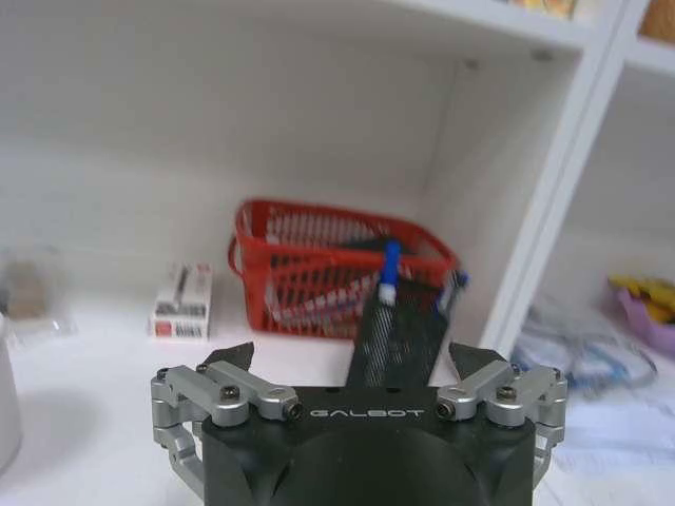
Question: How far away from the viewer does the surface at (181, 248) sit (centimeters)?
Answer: 57.7cm.

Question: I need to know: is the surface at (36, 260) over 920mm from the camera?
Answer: No.

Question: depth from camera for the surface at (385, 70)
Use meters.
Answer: 0.527m.

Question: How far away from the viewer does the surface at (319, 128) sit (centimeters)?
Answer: 54.2cm.

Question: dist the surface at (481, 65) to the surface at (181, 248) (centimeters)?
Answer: 45.0cm.

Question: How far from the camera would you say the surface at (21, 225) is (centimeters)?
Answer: 53.6cm.

